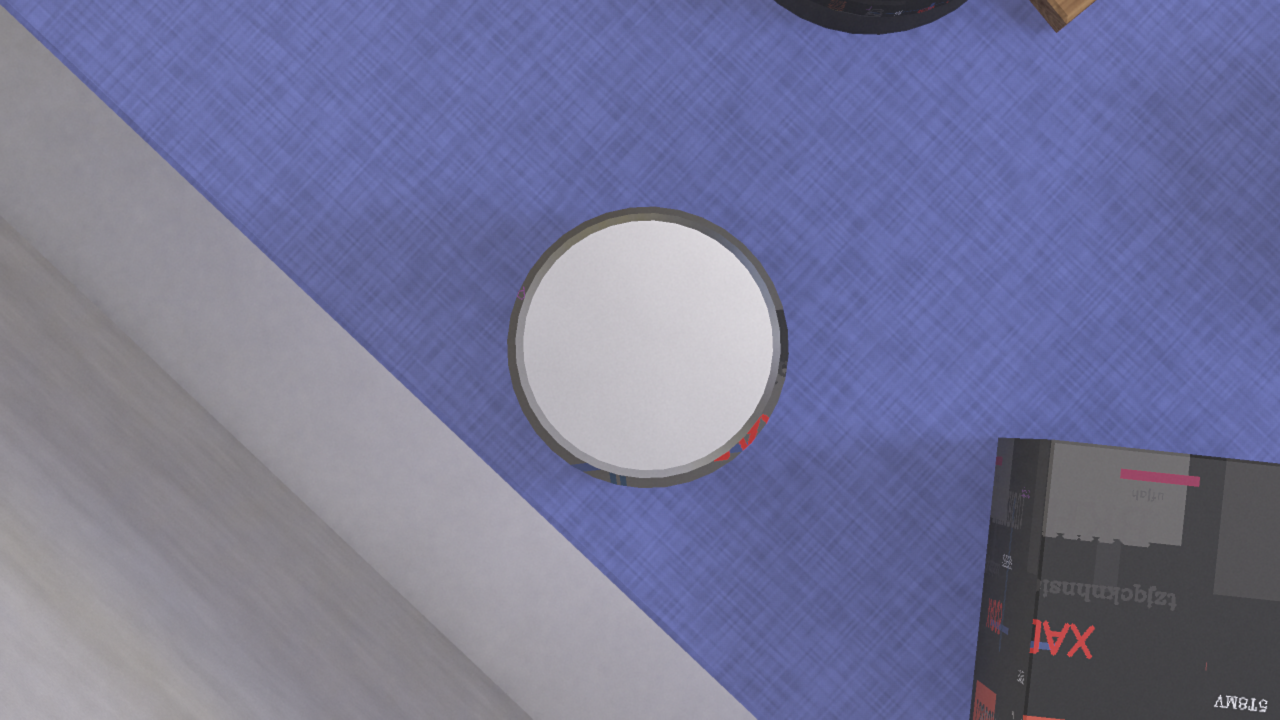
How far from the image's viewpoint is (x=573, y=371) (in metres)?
0.791

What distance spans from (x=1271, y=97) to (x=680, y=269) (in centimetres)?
20.8

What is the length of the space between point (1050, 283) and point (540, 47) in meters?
0.159

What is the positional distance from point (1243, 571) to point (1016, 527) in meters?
0.074

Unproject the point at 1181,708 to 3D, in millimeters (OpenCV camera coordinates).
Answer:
(133, 85, 780)

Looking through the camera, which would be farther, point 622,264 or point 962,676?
point 962,676

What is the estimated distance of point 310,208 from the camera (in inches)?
35.51

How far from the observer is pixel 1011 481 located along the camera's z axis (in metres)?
0.857

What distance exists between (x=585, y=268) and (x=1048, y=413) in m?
0.173

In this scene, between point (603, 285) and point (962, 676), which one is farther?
point (962, 676)

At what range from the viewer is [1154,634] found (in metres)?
0.780

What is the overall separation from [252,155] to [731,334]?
0.180m

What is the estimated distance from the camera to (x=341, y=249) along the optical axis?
902 millimetres

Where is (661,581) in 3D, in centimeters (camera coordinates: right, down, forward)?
(0.6, 6.3, 90.0)

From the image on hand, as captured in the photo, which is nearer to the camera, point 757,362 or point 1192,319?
point 757,362

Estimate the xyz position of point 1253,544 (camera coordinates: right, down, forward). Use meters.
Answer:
(0.150, 0.045, 0.781)

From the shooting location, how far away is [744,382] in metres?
0.791

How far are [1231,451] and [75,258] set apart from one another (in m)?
0.881

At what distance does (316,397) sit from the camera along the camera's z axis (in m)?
1.646

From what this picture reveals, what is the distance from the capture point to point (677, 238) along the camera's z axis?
2.598ft

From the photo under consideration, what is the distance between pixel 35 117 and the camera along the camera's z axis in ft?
5.411
